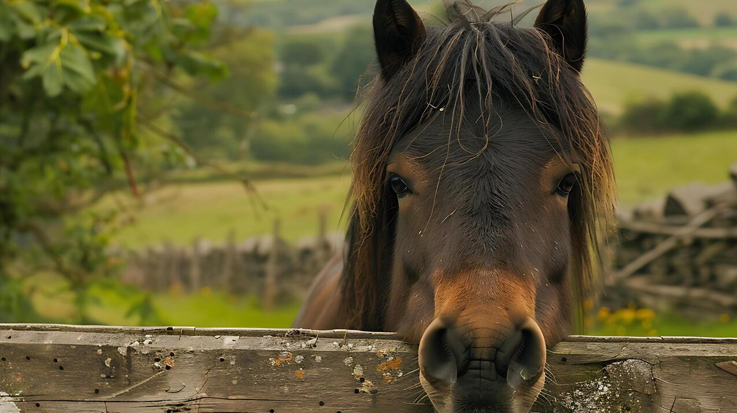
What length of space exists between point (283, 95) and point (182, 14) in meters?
31.7

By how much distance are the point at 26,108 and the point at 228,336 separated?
381cm

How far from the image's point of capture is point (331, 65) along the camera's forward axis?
36257 millimetres

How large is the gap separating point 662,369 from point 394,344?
2.05ft

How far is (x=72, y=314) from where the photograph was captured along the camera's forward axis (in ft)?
20.2

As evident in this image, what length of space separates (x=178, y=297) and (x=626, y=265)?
12.0m

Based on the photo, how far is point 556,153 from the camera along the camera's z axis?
2190 millimetres

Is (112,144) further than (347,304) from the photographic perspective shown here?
Yes

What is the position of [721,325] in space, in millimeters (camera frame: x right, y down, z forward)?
(6149, 2068, 12161)

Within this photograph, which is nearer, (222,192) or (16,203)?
(16,203)

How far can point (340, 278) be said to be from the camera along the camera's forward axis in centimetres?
311

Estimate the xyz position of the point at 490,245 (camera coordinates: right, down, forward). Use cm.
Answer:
(32, 10, 186)

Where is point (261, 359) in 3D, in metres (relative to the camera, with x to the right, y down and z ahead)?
(-0.26, 0.37, 1.68)

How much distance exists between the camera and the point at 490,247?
6.09 feet

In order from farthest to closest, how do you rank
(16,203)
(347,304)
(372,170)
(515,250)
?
(16,203) → (347,304) → (372,170) → (515,250)

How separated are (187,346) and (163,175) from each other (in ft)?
23.9

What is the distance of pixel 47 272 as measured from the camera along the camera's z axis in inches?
238

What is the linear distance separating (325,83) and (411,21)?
3396 cm

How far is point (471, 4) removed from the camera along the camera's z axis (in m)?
2.90

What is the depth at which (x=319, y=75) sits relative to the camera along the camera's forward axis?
36918 mm

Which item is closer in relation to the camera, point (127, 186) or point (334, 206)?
point (127, 186)

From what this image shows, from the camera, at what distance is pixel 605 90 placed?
35873mm

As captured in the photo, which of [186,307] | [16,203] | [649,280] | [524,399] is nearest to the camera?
[524,399]
